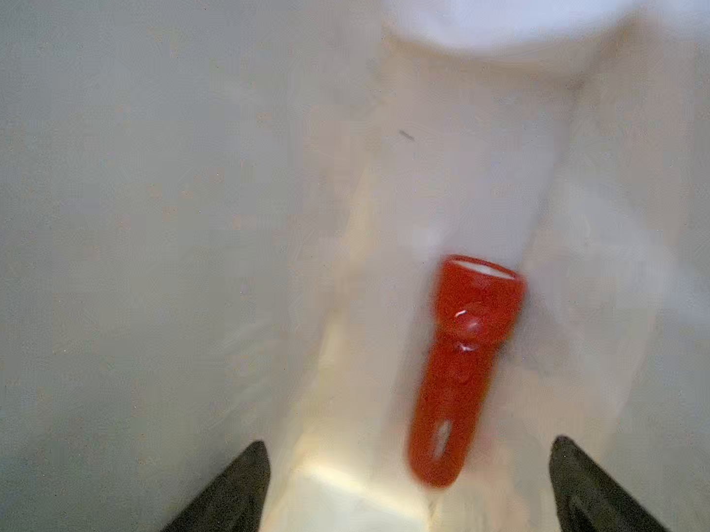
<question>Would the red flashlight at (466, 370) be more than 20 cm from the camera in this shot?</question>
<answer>Nope</answer>
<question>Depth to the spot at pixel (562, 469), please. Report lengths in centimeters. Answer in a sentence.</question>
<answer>The camera sees the spot at pixel (562, 469) at a depth of 8.5 cm.</answer>
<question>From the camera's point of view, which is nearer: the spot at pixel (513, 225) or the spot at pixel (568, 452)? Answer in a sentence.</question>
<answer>Comparing the spot at pixel (513, 225) with the spot at pixel (568, 452), the nearer to the camera is the spot at pixel (568, 452).</answer>
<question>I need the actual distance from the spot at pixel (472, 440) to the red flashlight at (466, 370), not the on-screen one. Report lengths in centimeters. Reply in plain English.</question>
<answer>Straight-line distance, the spot at pixel (472, 440) to the red flashlight at (466, 370): 5.8 cm.</answer>
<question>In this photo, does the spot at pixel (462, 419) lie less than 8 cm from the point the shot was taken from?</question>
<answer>Nope</answer>
